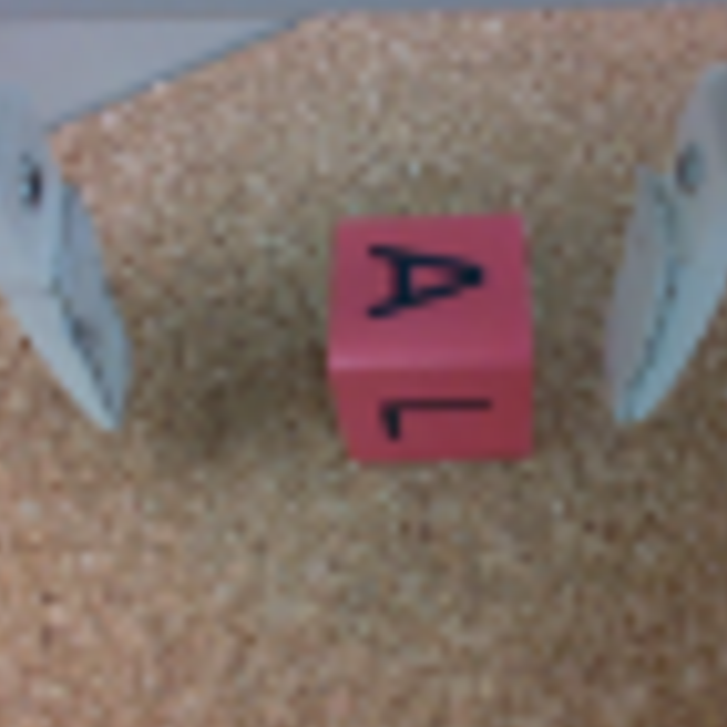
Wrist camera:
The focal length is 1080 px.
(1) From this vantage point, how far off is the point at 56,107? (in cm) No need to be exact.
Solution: 28 centimeters
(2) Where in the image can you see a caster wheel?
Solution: This photo doesn't show any caster wheel.
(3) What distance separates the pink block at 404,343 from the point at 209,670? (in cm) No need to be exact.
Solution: 7 centimeters
